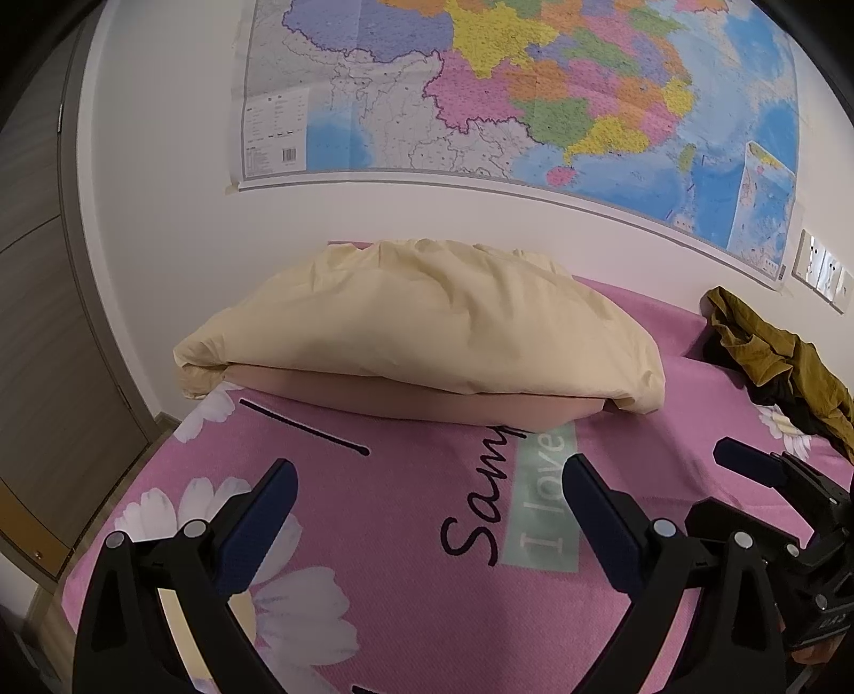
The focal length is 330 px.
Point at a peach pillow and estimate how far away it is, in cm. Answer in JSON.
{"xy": [481, 406], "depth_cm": 23.5}
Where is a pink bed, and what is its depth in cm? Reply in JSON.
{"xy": [406, 481], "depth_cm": 20.5}
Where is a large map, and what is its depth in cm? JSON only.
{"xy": [534, 96], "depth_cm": 29.3}
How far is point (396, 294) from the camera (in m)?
0.25
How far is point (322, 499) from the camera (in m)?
0.19
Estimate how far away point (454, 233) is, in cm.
43.3
